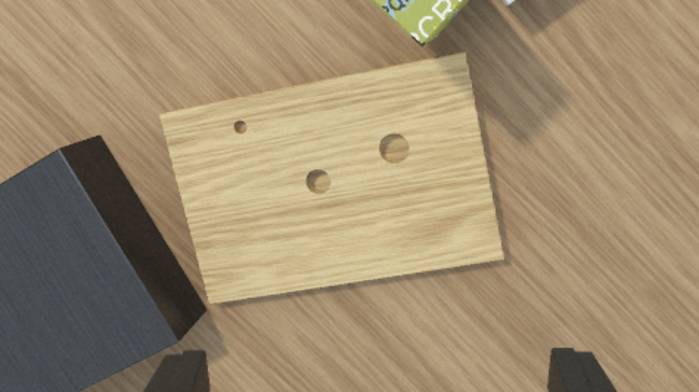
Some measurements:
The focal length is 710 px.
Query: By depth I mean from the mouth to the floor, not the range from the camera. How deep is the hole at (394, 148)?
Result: 7 mm
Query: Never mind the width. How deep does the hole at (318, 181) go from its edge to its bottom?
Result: 8 mm
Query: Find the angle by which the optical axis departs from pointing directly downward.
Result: 18 degrees
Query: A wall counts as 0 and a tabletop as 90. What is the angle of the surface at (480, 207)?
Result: 90 degrees
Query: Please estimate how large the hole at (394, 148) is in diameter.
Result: 15 mm
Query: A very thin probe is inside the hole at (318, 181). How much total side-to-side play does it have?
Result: 12 mm
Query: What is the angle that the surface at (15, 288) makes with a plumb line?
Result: 90 degrees
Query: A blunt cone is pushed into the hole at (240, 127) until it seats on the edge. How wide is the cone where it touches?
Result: 7 mm
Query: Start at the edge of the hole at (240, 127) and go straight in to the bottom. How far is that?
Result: 5 mm
